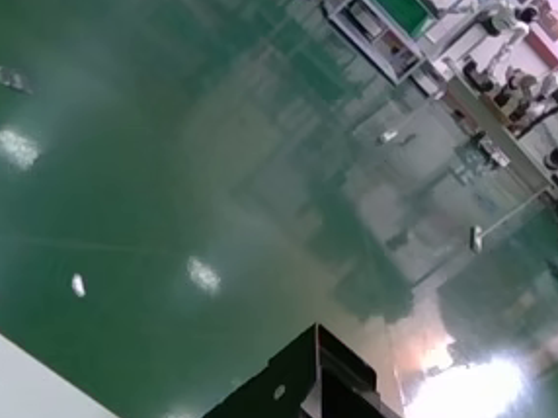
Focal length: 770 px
- point (x=139, y=239)-to-point (x=551, y=342) depth gap: 2.8 m
- point (x=523, y=149) z-depth: 4.9 m
- point (x=393, y=167) depth (from camera): 4.9 m
- closer to viewer point (x=498, y=379) vs point (x=225, y=348): point (x=225, y=348)
- depth to point (x=147, y=182): 2.4 m
- direct distance point (x=551, y=342)–point (x=139, y=239): 3.6 m
- point (x=147, y=182) distance from point (x=498, y=379): 2.2 m
